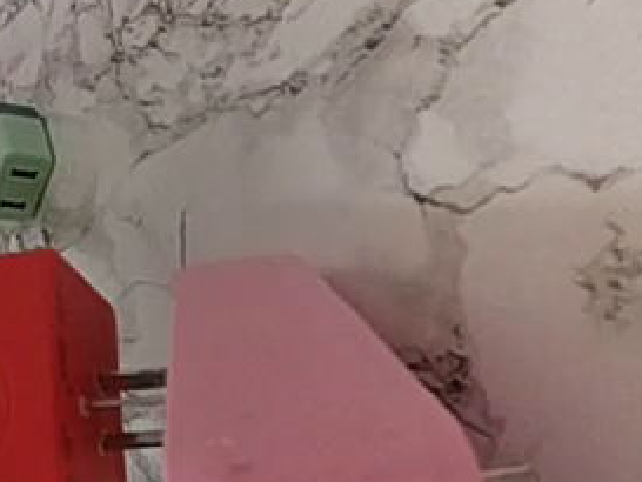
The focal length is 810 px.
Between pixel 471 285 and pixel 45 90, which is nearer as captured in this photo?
pixel 471 285

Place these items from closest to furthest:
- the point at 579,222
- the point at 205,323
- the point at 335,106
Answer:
the point at 205,323 → the point at 579,222 → the point at 335,106

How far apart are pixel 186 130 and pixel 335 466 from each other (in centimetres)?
20.1

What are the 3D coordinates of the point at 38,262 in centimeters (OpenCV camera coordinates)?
(-5.4, 0.4, 15.0)

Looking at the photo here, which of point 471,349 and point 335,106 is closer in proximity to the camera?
point 471,349

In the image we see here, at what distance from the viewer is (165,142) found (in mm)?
272

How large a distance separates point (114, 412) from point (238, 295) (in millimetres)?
55

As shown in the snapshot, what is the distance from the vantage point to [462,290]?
0.161 m

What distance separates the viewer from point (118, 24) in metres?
0.323

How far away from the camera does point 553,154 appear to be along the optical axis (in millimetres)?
148

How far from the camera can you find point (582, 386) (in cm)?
13.6

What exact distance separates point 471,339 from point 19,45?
374 mm

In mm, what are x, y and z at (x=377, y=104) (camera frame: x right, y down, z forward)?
(13, -32, 189)

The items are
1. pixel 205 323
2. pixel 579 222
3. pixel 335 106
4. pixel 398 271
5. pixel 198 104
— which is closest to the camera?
pixel 205 323

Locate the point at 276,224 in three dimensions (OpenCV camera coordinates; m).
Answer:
(-0.012, -0.004, 0.215)

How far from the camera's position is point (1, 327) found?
0.477 ft

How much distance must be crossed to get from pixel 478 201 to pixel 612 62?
0.039 metres

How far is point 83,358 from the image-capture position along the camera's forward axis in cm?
16.0

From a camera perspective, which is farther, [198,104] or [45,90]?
[45,90]

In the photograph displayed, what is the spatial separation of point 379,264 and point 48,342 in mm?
75

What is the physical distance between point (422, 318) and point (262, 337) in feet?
0.213

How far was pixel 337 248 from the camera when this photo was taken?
193mm

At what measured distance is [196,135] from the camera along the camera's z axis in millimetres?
256
